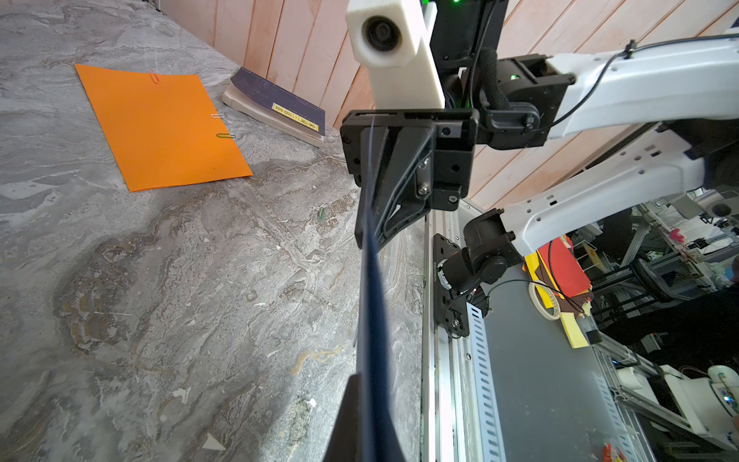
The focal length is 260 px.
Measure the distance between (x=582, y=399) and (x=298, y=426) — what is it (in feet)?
1.84

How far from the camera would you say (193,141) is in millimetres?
374

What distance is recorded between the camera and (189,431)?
22.0 centimetres

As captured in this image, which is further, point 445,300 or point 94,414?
point 445,300

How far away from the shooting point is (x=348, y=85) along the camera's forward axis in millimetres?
591

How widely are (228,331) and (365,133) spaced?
233 millimetres

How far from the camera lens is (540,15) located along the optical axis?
46.2cm

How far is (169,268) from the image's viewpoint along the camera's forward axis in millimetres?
276

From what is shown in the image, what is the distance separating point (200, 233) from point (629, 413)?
34.67 inches

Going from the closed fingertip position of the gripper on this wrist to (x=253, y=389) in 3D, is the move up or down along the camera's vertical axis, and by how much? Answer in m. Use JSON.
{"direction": "down", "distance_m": 0.092}

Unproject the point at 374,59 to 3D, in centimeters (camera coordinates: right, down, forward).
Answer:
(0.7, -9.3, 14.5)

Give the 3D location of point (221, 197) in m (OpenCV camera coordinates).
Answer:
(-0.192, -0.049, 0.351)

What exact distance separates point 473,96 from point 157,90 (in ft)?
1.47

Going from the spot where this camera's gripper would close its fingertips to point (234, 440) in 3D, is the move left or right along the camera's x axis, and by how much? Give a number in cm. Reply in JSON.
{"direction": "left", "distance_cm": 11.5}

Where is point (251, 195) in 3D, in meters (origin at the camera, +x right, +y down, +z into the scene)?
(-0.162, -0.055, 0.376)

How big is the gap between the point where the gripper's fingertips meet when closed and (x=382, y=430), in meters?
0.03

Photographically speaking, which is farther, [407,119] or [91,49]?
[91,49]

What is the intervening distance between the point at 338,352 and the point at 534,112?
310mm

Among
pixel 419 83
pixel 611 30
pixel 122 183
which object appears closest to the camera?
pixel 419 83

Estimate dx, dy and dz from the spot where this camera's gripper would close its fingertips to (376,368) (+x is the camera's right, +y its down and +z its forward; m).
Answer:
(0.005, -0.002, 0.006)

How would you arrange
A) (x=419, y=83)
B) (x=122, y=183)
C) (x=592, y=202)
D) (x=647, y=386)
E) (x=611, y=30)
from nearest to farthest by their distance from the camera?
(x=419, y=83) → (x=122, y=183) → (x=592, y=202) → (x=611, y=30) → (x=647, y=386)

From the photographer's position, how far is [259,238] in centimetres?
34.7

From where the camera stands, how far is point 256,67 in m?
0.60

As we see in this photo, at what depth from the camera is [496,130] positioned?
0.23 m

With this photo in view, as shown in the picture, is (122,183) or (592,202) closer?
(122,183)

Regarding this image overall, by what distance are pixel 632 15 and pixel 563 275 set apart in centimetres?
52.6

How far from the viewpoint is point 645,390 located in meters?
0.64
